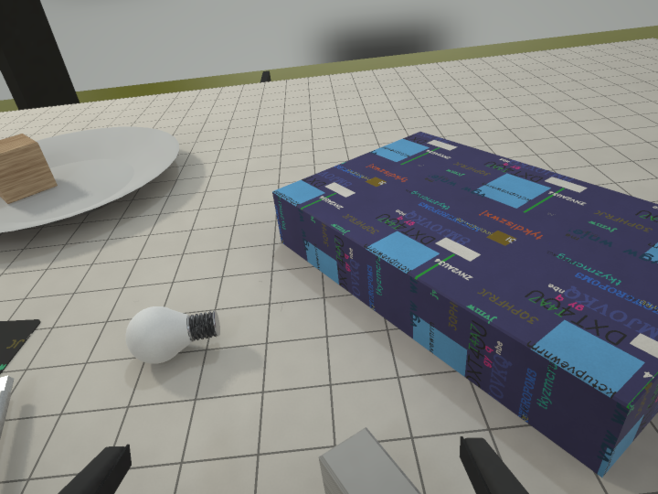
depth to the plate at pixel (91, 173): 458 mm.
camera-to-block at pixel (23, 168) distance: 412 mm.
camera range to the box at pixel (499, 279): 209 mm.
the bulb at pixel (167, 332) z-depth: 230 mm.
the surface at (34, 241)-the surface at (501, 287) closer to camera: The surface at (501, 287).
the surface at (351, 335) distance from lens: 247 mm.
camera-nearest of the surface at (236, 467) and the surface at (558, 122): The surface at (236, 467).
